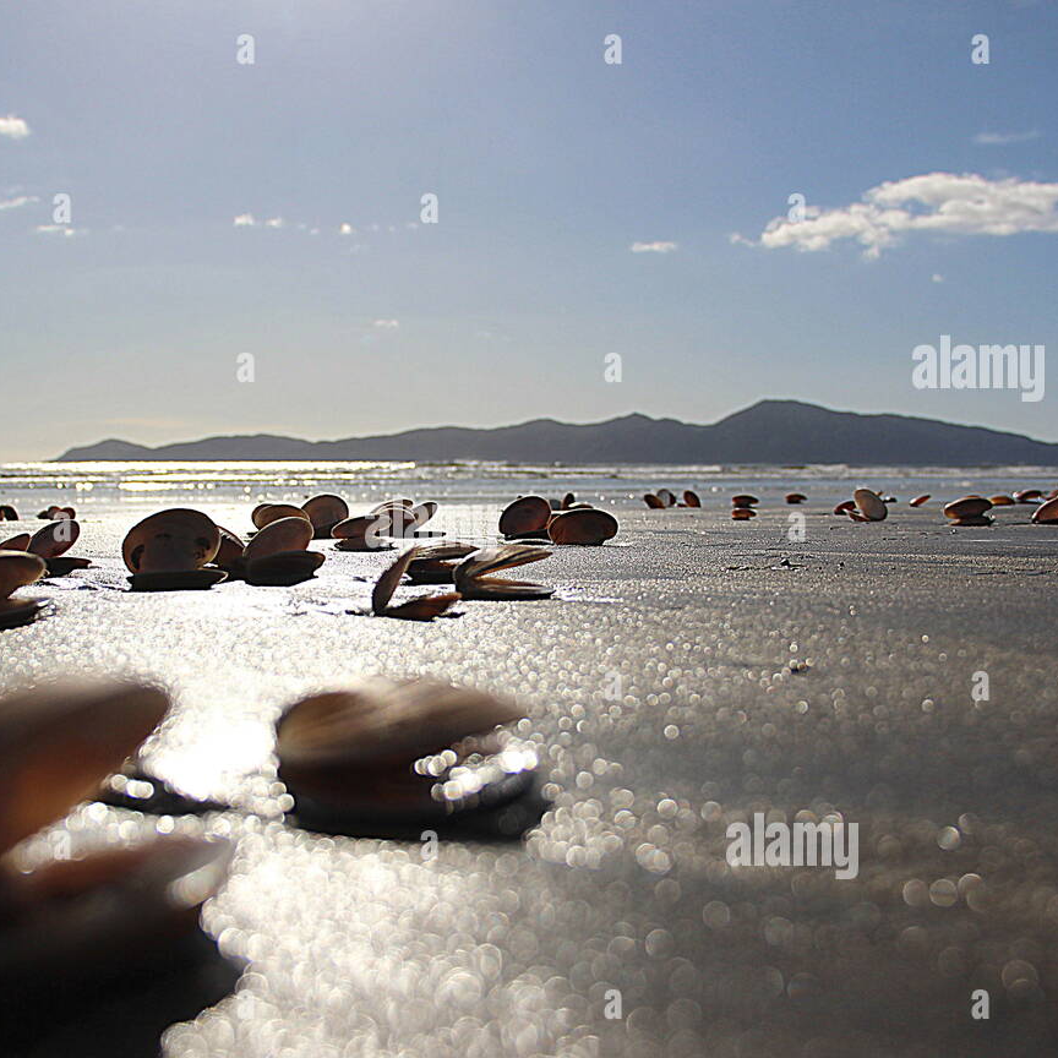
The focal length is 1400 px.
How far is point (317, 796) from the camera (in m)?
0.249
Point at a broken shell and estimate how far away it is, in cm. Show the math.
Pixel: (398, 756)
Edges: (277, 758), (532, 752)
Size in pixels = √((532 − 277)² + (758 − 752)²) = 255 px
True size ≈ 4.7 cm
Distance = focal length × true size ÷ size in pixels = 1400 × 4.7 ÷ 255 = 25.8 cm
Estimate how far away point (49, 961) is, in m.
0.189
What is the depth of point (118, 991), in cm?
18.4
